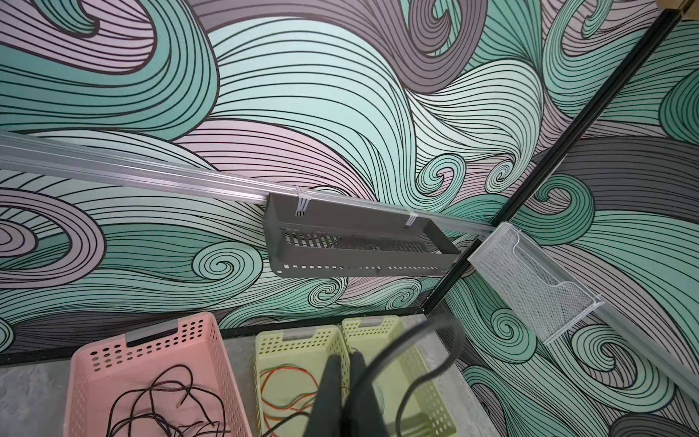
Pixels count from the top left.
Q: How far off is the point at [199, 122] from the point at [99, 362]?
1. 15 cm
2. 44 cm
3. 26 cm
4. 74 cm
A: 2
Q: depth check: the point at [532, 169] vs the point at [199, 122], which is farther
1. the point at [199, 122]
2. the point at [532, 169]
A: 2
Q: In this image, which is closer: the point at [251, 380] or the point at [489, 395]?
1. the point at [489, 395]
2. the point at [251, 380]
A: 2
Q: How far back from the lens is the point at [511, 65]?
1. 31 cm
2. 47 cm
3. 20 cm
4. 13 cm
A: 2
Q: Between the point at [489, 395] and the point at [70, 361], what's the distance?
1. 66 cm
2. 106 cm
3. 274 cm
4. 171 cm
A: 2
